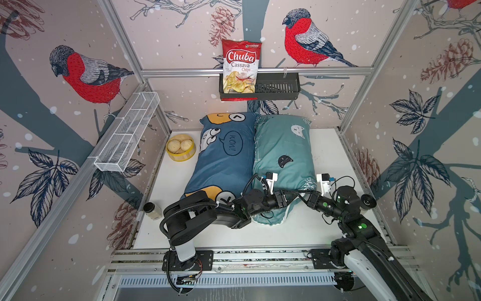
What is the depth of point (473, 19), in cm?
52.8
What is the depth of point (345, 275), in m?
0.713
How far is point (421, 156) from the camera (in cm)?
70.0
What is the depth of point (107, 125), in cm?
75.1
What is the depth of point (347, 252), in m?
0.633
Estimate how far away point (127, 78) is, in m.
0.875
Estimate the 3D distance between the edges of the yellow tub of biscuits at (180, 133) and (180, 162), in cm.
18.7
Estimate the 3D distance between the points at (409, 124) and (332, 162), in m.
0.407
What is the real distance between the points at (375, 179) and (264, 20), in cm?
95.9
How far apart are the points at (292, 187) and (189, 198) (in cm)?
46.7
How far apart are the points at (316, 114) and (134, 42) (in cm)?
108.4
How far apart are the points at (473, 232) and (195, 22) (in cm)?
123.6
